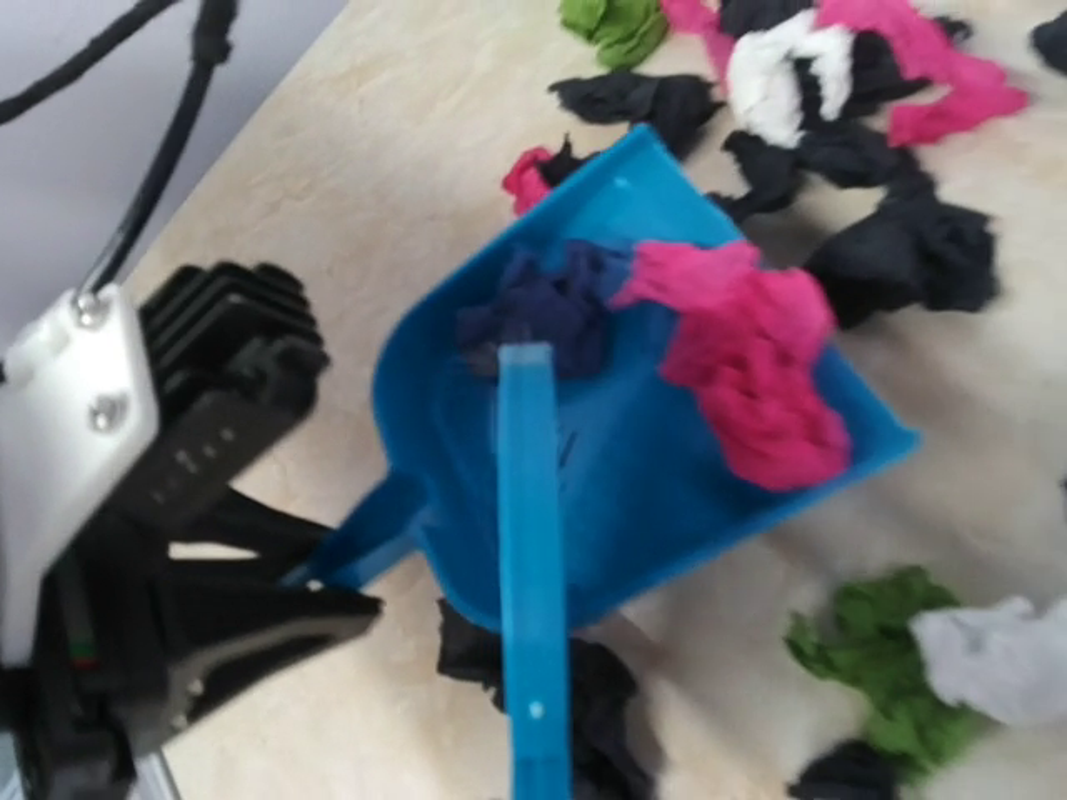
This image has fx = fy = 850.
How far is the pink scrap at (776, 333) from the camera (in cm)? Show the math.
True size ≈ 3.9 cm
Endpoints: (694, 392), (824, 300)
Size in pixels = √((824 - 694)² + (392 - 300)²) = 159 px
Distance from the camera = focal length × true size / size in pixels = 850 × 3.9 / 159 = 20.8 cm
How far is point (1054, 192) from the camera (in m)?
0.226
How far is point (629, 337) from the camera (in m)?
0.232
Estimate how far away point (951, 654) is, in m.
0.171
